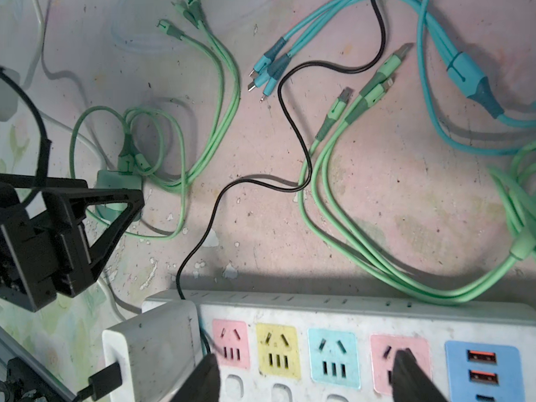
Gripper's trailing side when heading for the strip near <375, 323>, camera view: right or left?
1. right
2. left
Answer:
2
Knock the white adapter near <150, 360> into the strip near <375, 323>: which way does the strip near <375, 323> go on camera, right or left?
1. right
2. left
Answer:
1
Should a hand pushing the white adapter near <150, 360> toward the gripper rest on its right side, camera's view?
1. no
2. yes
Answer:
1
